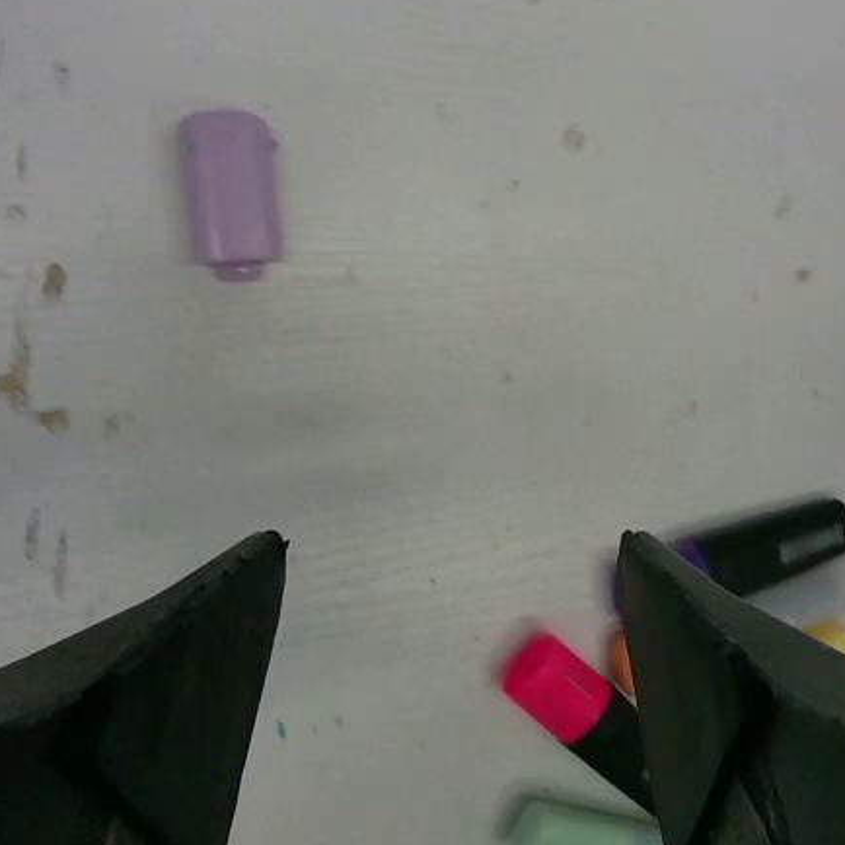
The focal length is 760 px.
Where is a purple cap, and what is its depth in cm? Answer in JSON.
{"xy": [228, 146], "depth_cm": 19.9}
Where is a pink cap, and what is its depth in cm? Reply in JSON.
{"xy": [553, 684], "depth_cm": 25.7}
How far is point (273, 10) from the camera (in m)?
0.214
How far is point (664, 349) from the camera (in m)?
0.274
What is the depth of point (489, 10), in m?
0.236
